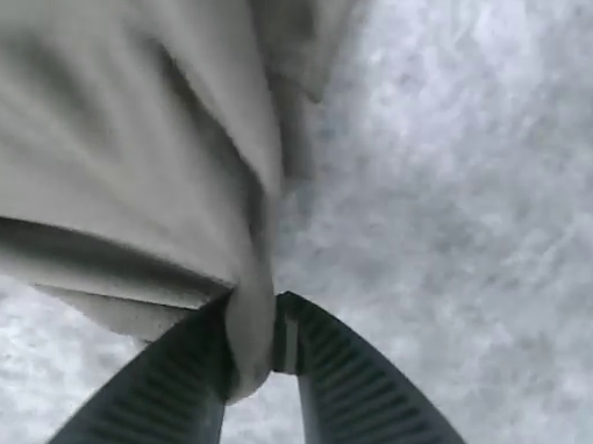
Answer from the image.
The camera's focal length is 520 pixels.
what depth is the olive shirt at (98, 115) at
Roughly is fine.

Approximately 12 cm.

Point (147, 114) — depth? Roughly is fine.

Approximately 12 cm.

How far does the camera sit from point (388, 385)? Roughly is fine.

Approximately 10 cm.

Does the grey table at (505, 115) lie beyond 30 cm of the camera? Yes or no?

No.

